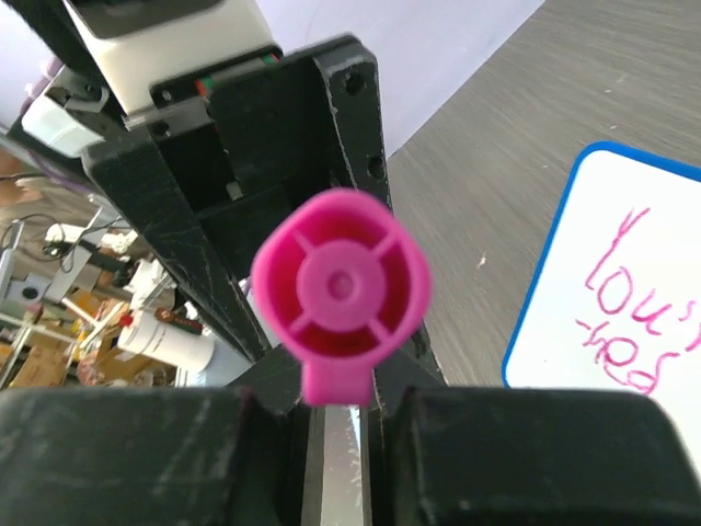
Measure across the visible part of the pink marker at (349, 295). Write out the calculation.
Actual span ≈ 2.4 cm
Opposite edges: (276, 333), (424, 258)
Span in pixels = √((424 - 276)² + (333 - 258)²) = 166 px
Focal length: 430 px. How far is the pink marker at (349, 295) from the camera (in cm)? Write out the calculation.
Distance from the camera = focal length · actual span / span in pixels = 430 · 2.4 / 166 = 6.2 cm
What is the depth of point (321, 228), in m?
0.065
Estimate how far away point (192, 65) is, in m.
0.147
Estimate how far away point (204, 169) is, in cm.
15.1
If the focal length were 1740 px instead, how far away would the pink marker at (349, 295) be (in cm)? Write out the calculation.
Distance from the camera = focal length · actual span / span in pixels = 1740 · 2.4 / 166 = 25.2 cm
